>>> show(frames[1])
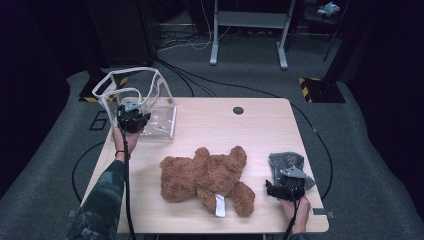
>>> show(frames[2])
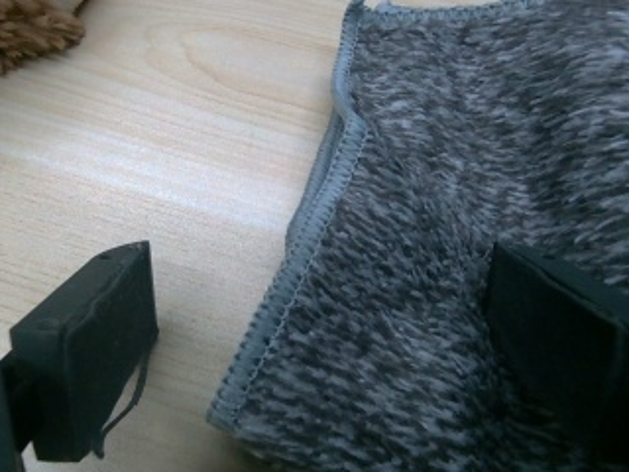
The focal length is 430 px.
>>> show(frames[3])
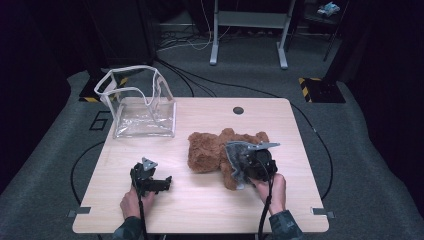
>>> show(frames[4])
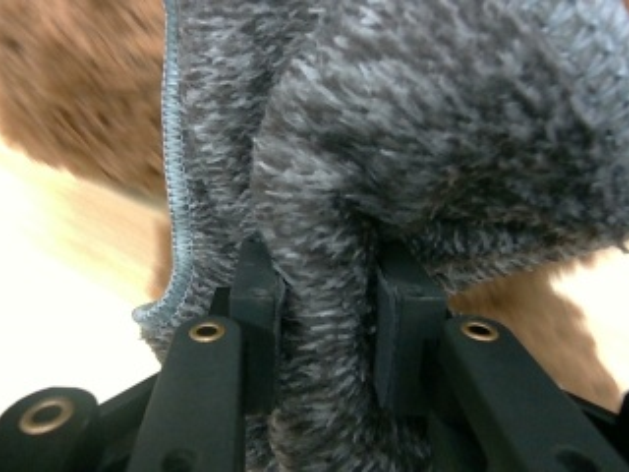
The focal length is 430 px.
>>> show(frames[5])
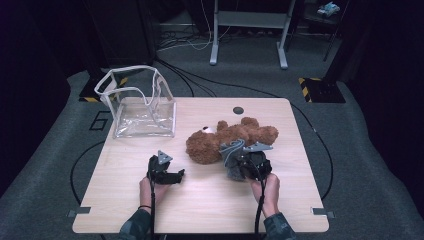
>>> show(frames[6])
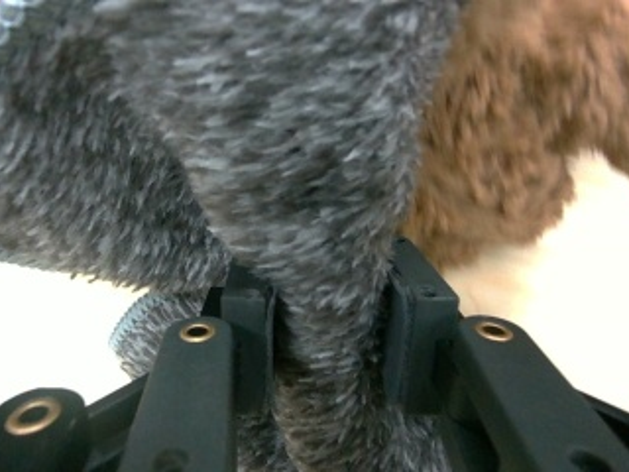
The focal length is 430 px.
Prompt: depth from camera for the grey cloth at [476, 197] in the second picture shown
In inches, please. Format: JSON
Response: {"answer_in": 4.5}

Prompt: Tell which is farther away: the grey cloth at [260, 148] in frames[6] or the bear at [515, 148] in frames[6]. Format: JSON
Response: {"answer": "bear"}

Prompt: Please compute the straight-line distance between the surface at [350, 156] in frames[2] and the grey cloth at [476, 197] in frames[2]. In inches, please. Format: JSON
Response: {"answer_in": 1.5}

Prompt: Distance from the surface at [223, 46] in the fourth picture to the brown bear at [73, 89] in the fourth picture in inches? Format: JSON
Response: {"answer_in": 3.3}

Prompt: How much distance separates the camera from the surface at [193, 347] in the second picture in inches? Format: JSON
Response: {"answer_in": 3.9}

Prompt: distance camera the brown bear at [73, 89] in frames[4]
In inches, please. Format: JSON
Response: {"answer_in": 5.5}

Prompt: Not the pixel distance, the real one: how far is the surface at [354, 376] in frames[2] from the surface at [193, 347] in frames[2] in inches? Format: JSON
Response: {"answer_in": 1.6}

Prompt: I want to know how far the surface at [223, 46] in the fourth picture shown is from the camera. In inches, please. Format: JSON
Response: {"answer_in": 3.4}

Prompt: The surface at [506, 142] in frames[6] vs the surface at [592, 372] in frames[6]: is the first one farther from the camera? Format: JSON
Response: {"answer": false}

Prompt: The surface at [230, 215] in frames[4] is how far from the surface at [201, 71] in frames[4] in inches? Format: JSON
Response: {"answer_in": 1.2}

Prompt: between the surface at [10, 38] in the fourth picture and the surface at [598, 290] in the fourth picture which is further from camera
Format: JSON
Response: {"answer": "surface at [598, 290] in the fourth picture"}

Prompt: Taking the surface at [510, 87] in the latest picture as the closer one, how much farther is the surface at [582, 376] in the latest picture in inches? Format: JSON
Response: {"answer_in": 2.4}

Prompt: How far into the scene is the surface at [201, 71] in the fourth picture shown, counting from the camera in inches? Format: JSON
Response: {"answer_in": 3.5}

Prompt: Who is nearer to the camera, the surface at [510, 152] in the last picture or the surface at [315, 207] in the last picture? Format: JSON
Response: {"answer": "surface at [315, 207] in the last picture"}

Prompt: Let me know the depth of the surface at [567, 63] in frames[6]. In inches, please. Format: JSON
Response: {"answer_in": 4.9}

